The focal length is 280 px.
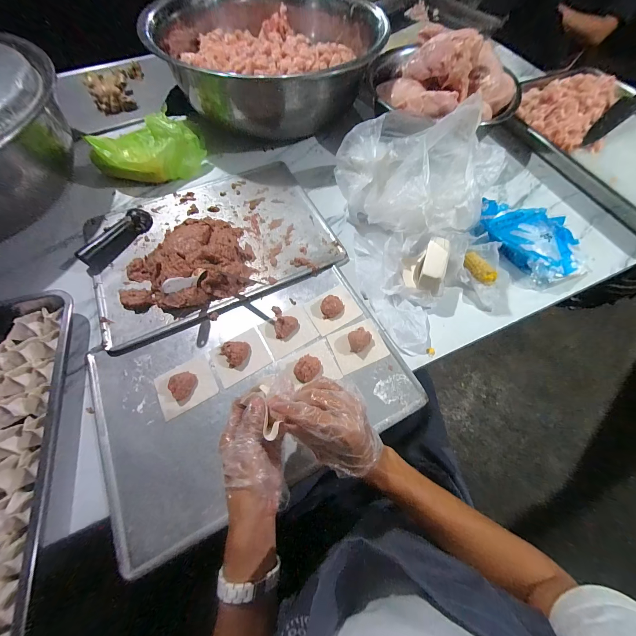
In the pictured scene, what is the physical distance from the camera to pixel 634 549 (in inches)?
37.41

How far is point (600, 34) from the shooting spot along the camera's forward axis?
1.173 m

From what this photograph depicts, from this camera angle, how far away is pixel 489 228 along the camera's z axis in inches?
21.45

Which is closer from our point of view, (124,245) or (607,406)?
(124,245)

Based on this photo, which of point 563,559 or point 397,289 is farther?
point 563,559

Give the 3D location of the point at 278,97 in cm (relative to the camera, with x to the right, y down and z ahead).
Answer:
(-8.9, -49.2, 61.5)

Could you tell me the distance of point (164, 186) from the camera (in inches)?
24.54

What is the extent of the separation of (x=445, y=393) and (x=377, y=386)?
2.668 ft

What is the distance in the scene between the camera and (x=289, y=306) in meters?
0.500

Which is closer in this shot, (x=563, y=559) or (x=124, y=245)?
(x=124, y=245)

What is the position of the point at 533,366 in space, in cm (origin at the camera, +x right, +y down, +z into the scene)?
(90.2, 20.5, 115.0)

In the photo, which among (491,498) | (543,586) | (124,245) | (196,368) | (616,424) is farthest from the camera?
(616,424)

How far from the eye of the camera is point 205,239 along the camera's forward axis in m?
0.518

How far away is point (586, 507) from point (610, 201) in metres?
1.161

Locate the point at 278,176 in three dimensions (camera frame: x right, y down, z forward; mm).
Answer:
(-92, -333, 647)

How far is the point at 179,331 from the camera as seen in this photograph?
1.568 feet

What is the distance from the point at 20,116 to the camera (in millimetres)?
462

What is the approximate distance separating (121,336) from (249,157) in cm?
50.7

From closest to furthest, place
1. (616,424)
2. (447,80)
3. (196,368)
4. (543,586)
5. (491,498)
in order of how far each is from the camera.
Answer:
(543,586) < (196,368) < (447,80) < (491,498) < (616,424)

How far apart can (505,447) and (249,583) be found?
1.100m

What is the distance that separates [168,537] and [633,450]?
1.617 meters

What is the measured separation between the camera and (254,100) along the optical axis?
60.1 centimetres

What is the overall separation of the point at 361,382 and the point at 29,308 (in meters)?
0.564
